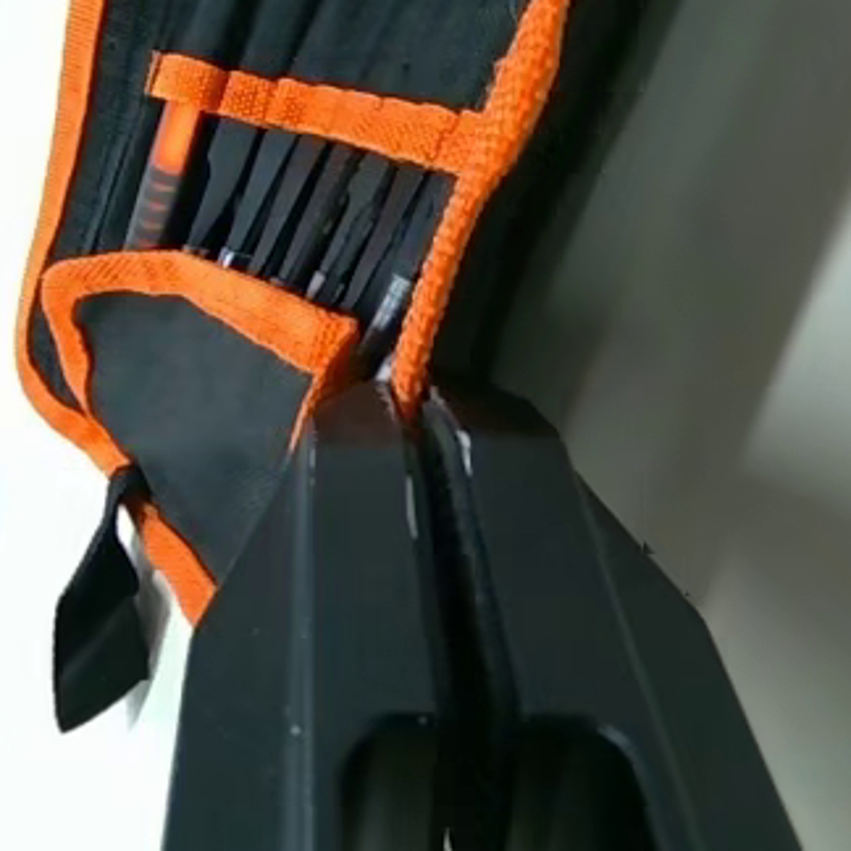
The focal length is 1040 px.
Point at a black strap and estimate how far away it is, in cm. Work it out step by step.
Location: (101, 657)
Edge pixels: (61, 598), (137, 598)
Size in the image = 137 - 61 = 76 px
Actual size: about 1.4 cm
Distance from the camera = focal length * actual size / size in the image = 1040 * 1.4 / 76 = 19.2 cm
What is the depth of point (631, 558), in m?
0.068
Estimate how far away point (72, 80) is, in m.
0.206
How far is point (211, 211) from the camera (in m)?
0.185
